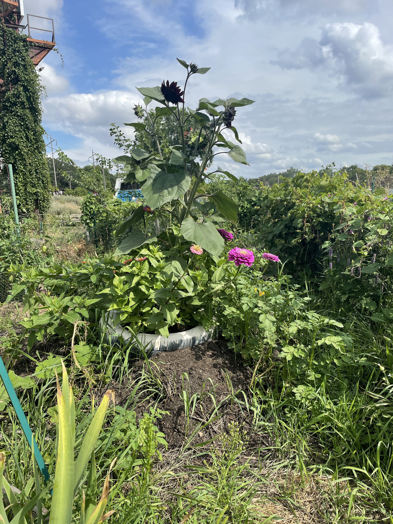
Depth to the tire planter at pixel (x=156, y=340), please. Roughly 1919 millimeters
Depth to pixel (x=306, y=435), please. Roughly 1705 millimeters
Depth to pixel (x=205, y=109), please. Roughly 2021 millimeters
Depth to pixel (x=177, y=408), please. Roughly 1734 millimeters
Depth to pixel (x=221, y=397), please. Roughly 1806 millimeters
